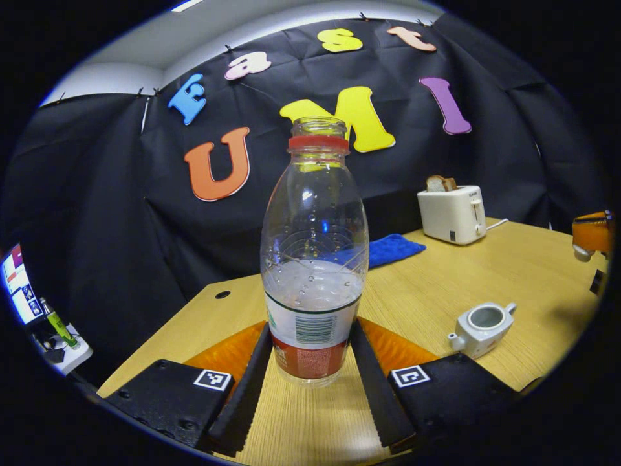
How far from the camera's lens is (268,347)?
11.0cm

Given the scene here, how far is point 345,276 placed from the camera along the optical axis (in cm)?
9.3

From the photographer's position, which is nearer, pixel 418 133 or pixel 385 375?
pixel 385 375

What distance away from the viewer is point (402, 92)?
1.878 ft

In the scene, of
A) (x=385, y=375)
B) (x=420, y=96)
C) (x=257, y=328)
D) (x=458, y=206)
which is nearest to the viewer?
(x=385, y=375)

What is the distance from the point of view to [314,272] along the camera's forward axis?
0.295ft

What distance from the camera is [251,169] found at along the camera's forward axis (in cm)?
65.7

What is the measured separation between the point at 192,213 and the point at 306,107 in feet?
1.997

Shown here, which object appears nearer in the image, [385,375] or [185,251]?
[385,375]

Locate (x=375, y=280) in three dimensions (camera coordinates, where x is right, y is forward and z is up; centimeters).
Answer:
(14.1, 42.2, -11.7)

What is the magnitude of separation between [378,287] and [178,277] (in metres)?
0.791

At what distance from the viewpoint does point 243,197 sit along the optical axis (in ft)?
2.205

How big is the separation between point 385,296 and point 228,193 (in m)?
0.614

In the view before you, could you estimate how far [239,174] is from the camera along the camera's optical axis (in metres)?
0.665

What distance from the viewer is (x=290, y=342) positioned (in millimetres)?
103

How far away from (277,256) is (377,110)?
76.6 centimetres

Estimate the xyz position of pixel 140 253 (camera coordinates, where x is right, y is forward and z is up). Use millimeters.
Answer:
(-683, 621, -87)

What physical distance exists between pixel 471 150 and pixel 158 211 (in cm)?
128.3

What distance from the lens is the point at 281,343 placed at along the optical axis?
0.353 feet

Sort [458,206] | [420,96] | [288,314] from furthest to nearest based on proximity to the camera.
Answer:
1. [420,96]
2. [458,206]
3. [288,314]

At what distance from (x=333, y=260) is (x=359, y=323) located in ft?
0.223

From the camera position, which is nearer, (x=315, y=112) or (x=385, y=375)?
(x=385, y=375)

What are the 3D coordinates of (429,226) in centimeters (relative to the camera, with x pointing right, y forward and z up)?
(35.6, 54.6, 2.5)
